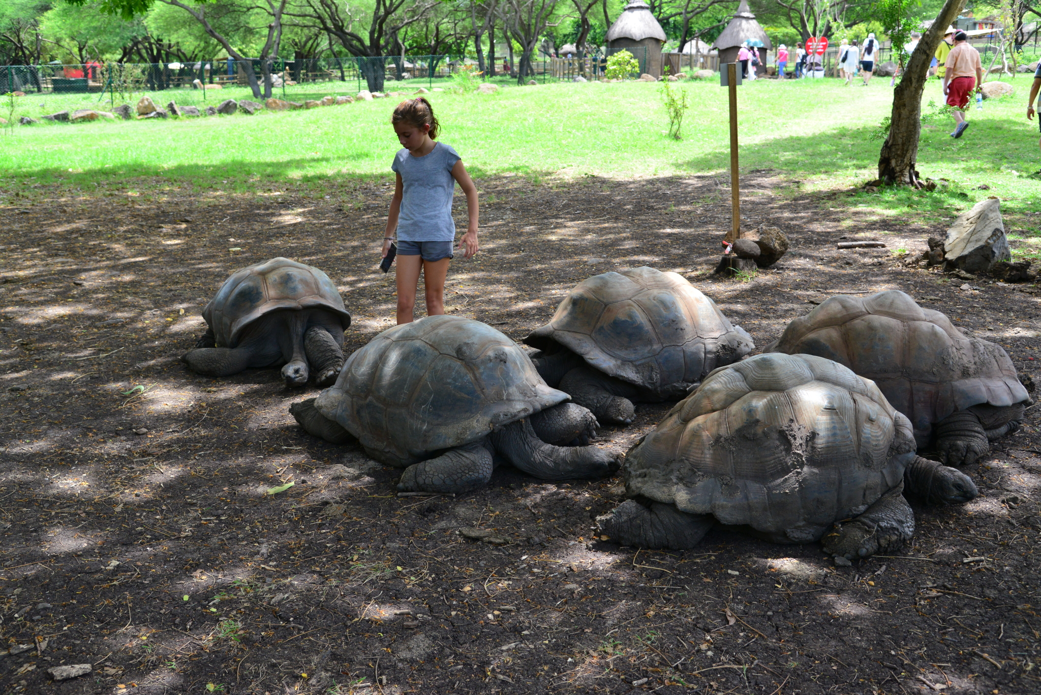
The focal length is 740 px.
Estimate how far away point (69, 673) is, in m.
2.615
